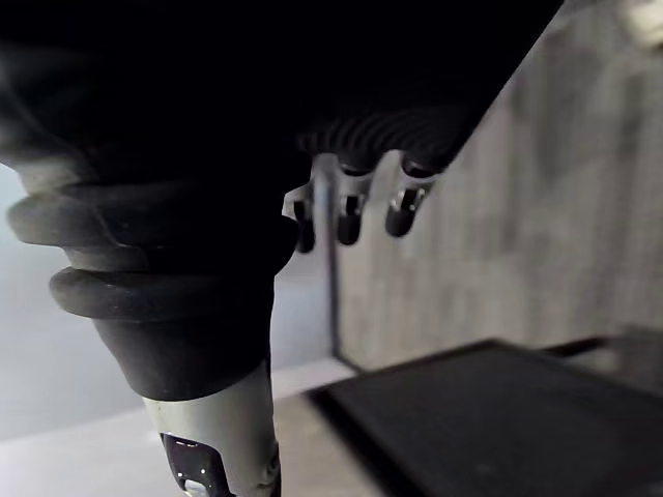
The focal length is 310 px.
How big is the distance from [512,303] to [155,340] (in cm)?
87.9

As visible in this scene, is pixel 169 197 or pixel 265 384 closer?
pixel 169 197

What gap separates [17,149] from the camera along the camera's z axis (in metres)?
0.042

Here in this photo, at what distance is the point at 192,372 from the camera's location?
6.4cm

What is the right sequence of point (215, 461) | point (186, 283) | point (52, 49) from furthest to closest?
1. point (215, 461)
2. point (186, 283)
3. point (52, 49)

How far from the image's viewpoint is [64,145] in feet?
0.131

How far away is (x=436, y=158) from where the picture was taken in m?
0.095

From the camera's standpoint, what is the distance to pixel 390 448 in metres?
0.315

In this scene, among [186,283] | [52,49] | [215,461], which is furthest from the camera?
[215,461]

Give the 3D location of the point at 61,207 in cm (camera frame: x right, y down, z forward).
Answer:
(-3.8, -0.8, 4.5)

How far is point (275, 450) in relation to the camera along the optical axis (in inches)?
3.69

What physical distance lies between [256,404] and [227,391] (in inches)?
0.48

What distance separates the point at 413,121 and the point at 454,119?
11 millimetres

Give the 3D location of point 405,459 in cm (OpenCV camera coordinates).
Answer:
(7.8, 19.1, 30.1)

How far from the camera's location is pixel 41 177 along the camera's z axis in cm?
4.5

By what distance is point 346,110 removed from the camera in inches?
2.24

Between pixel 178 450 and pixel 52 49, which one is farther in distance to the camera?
pixel 178 450

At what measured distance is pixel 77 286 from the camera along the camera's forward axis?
0.049 m

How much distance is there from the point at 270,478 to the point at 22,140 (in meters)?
0.097

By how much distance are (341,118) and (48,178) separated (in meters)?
0.048

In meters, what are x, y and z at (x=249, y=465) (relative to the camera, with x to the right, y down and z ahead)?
(-0.020, 0.054, 0.082)
